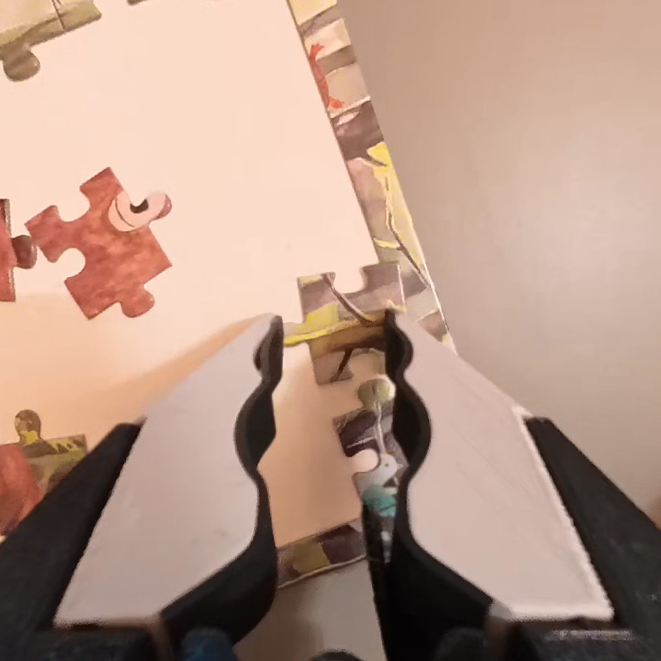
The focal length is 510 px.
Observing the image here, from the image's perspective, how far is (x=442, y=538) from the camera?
0.228ft

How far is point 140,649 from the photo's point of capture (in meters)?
0.058

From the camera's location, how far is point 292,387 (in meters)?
0.161

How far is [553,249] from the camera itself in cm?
15.7

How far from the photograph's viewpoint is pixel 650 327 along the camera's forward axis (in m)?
0.158

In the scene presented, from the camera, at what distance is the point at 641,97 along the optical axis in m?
0.154

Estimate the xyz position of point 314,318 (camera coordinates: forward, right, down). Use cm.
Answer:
(16.0, -0.5, -0.2)

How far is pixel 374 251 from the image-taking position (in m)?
0.158

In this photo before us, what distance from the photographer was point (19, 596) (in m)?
0.063

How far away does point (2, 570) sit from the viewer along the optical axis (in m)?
0.066
